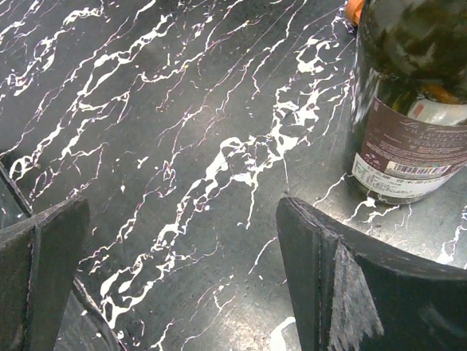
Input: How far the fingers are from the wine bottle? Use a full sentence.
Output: The distance separating the wine bottle from the fingertips is 111 millimetres.
